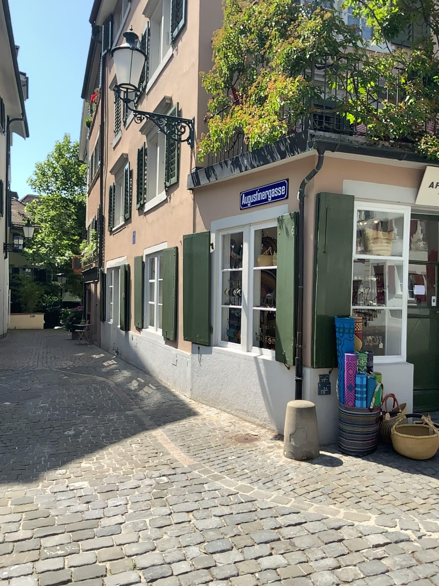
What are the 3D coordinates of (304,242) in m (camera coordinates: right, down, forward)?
(0.82, -0.48, 4.81)

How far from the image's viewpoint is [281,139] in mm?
4996

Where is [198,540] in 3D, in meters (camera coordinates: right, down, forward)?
(-0.13, 1.54, 3.03)

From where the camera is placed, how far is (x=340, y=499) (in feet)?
11.7

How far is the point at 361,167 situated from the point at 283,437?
2.72 m

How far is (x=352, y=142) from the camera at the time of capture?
476 centimetres

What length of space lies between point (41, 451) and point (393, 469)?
321 cm

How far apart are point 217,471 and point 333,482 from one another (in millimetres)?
943

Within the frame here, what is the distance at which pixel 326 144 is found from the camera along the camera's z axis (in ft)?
15.8

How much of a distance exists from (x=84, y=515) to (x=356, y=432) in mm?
2493

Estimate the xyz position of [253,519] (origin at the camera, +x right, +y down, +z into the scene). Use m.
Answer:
(0.22, 1.52, 3.27)

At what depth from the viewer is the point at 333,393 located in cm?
486

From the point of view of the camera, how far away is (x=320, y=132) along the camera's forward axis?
478 cm

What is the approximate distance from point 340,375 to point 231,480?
5.09 feet

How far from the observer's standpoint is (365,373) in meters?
4.51

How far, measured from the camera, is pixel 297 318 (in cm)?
480

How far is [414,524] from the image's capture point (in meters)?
3.21
